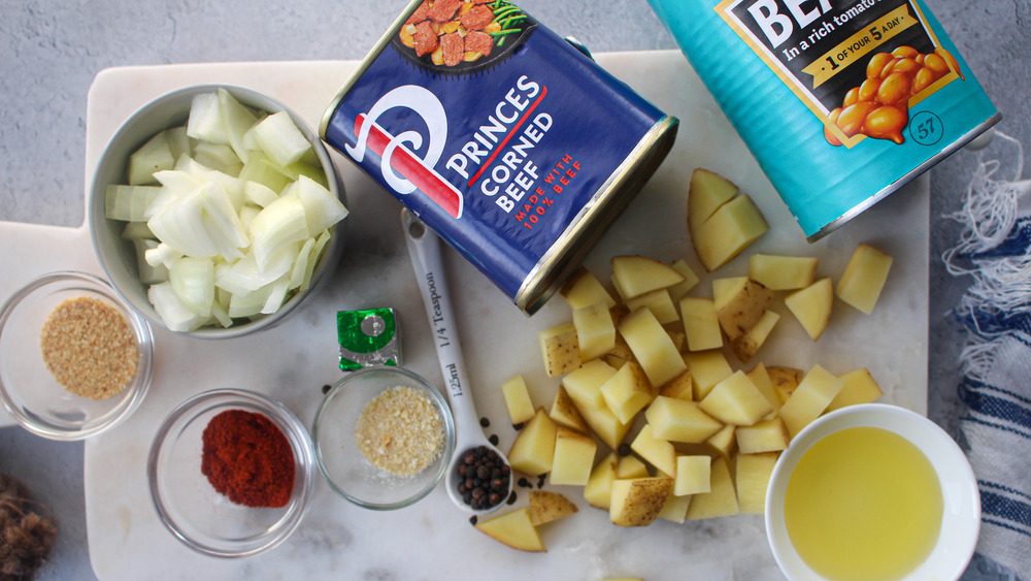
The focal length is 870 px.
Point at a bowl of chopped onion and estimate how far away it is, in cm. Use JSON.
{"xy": [217, 211], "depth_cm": 28.2}
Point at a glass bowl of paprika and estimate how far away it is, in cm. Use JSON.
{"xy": [232, 472], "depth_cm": 32.7}
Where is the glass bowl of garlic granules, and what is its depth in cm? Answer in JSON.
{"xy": [384, 438], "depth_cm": 33.2}
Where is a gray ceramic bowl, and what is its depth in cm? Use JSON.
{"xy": [126, 250], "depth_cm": 30.7}
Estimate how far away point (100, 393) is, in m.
0.337
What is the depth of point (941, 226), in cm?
36.6
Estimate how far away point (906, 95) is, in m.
0.277
